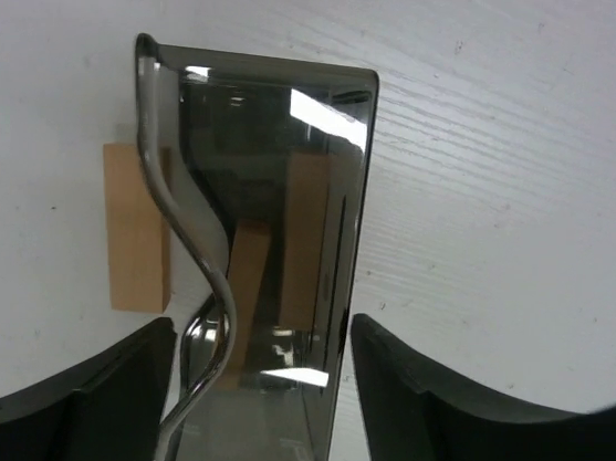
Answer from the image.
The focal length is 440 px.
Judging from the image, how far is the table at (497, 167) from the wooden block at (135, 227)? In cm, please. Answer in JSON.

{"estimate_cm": 16.2}

